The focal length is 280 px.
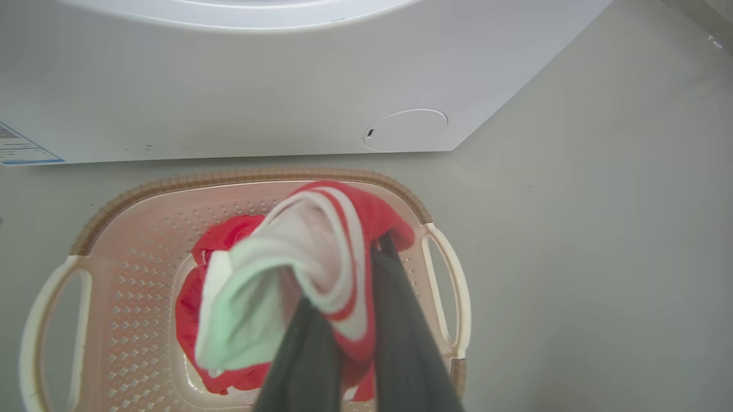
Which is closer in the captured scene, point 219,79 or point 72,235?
point 219,79

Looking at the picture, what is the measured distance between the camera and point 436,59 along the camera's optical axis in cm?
26.5

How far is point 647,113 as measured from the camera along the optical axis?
0.659 meters

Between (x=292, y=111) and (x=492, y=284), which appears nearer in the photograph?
(x=292, y=111)

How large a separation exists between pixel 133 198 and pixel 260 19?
0.178 meters

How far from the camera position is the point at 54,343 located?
11.80 inches

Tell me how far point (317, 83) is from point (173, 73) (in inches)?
4.90

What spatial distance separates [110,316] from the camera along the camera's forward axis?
233 mm

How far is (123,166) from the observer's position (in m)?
0.374

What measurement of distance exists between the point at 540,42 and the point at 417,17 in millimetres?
131

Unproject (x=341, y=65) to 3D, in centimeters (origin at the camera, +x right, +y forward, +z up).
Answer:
(-2.1, 25.6, 12.1)

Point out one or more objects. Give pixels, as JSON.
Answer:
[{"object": "striped jersey", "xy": [326, 241]}]

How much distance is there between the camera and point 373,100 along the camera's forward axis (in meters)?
0.312

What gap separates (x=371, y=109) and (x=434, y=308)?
0.225 m

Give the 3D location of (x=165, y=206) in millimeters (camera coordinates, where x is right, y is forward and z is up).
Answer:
(-184, 258, -7)

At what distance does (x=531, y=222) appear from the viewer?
1.592ft

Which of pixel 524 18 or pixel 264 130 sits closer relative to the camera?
pixel 524 18

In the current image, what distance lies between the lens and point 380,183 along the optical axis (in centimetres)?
28.5
